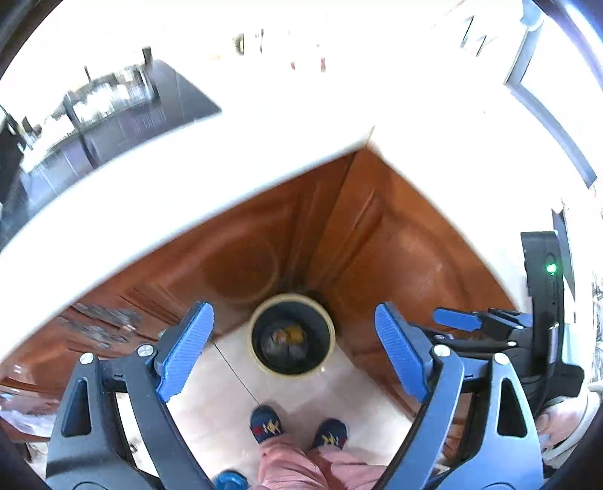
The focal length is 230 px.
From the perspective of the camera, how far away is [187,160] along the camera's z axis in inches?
6.69

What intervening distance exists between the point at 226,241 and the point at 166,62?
410mm

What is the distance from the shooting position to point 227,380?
0.71 metres

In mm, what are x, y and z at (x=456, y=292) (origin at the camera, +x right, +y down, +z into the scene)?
(221, 72, 259)

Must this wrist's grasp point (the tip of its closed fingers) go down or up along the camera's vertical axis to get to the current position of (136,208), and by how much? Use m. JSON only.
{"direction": "up", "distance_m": 0.058}

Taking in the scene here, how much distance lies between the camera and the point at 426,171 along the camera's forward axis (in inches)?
8.75

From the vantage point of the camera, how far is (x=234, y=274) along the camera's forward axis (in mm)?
392

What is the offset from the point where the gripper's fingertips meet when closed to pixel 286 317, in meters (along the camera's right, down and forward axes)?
(-0.030, 0.234, 0.648)

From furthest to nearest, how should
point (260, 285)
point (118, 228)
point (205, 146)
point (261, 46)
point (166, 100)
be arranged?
point (260, 285) > point (261, 46) > point (166, 100) > point (205, 146) > point (118, 228)

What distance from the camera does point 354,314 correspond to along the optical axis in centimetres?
57.1

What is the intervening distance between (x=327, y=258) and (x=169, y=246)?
387mm

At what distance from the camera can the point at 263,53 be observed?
13.17 inches

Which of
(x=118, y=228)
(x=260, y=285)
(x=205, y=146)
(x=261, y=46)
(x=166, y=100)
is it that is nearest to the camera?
(x=118, y=228)

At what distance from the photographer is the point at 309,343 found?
783 millimetres

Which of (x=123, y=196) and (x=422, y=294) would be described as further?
(x=422, y=294)

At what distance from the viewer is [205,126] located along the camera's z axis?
19.7cm

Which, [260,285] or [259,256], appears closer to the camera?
[259,256]

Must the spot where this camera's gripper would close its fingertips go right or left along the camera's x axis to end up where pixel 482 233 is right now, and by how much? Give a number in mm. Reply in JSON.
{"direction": "right", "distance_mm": 202}

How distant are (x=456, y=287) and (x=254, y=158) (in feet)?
0.96

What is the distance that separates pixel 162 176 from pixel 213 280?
0.23 meters

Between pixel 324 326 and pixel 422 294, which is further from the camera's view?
pixel 324 326

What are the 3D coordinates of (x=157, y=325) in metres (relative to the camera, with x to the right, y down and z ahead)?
(-0.238, 0.147, 0.332)

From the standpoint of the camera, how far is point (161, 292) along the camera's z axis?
0.27 metres

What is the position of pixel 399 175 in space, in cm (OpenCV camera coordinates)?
(12.7, -7.9, 25.8)

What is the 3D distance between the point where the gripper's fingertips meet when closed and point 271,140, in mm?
141

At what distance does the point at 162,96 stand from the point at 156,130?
3.60 inches

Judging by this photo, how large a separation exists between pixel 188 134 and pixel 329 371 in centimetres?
85.8
